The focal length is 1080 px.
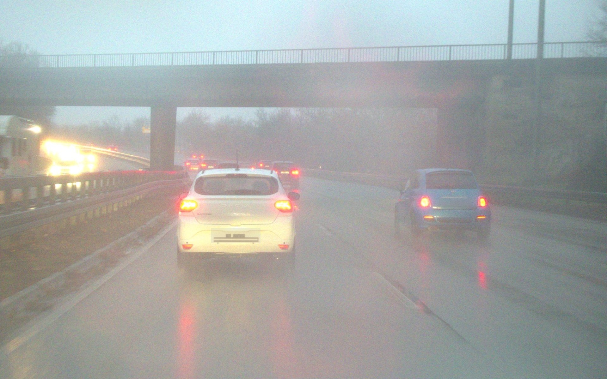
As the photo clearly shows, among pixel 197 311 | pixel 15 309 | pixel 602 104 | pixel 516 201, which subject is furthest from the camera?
pixel 602 104

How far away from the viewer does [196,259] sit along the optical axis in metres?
14.5

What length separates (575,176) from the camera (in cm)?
4392

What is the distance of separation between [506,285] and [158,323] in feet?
29.6

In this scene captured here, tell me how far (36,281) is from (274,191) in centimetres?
346

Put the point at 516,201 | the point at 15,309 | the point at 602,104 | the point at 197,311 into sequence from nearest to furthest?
the point at 15,309 < the point at 197,311 < the point at 516,201 < the point at 602,104

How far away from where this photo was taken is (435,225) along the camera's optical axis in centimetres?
2127

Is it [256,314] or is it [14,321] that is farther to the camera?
[256,314]

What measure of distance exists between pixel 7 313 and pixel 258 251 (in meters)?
3.61

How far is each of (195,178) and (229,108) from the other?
1.05 metres

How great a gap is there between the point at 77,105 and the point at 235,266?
329cm

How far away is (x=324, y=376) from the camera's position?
7906 millimetres

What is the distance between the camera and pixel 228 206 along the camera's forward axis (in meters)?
14.5

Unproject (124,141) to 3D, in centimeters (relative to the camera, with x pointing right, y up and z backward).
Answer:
(-206, 51, -1260)

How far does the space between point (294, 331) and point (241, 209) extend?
1769 mm

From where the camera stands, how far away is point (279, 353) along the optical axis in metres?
14.4

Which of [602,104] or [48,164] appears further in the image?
[602,104]

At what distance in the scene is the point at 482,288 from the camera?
69.6ft

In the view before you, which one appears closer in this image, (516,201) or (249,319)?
(249,319)

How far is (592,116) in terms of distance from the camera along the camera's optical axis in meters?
46.4

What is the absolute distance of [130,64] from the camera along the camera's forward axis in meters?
12.5

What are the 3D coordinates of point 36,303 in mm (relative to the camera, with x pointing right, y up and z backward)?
(-2982, -1325, -12207)

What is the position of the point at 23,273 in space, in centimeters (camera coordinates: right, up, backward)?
(-318, -101, -1240)
